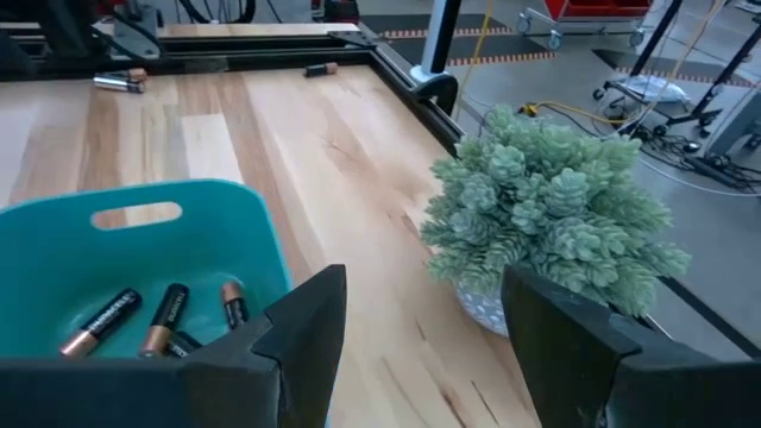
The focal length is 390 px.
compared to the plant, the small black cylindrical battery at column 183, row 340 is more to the left in this shot.
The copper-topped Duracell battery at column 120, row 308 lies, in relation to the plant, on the left side of it in the image.
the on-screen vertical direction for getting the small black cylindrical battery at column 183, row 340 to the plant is up
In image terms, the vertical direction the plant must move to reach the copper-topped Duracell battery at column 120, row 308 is down.
